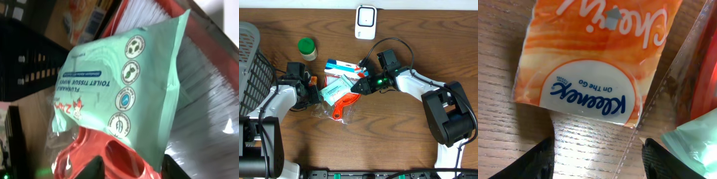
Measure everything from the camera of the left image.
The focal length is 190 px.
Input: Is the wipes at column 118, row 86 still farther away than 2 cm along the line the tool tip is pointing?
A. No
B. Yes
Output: B. Yes
